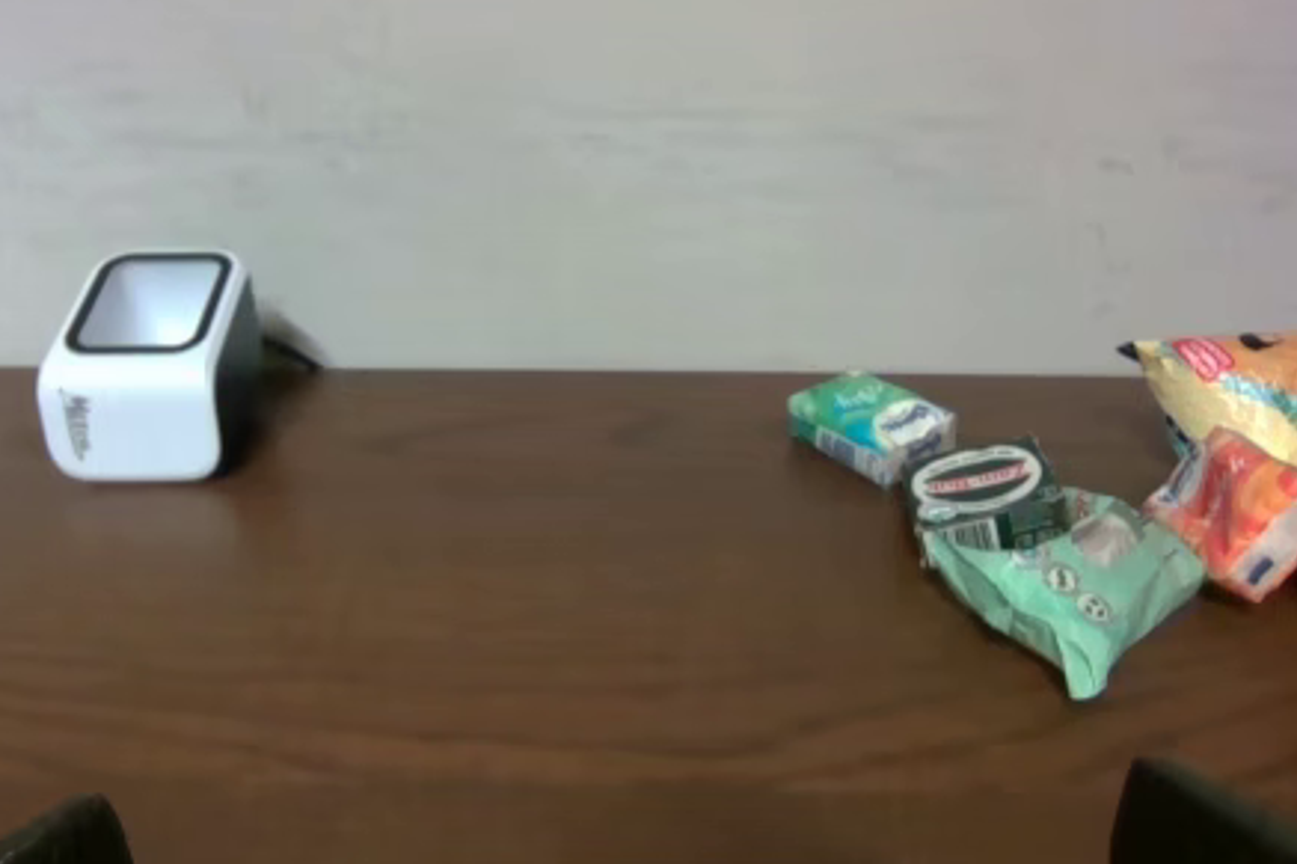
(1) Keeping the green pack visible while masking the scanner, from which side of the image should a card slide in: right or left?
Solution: left
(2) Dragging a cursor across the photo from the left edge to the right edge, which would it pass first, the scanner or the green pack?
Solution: the scanner
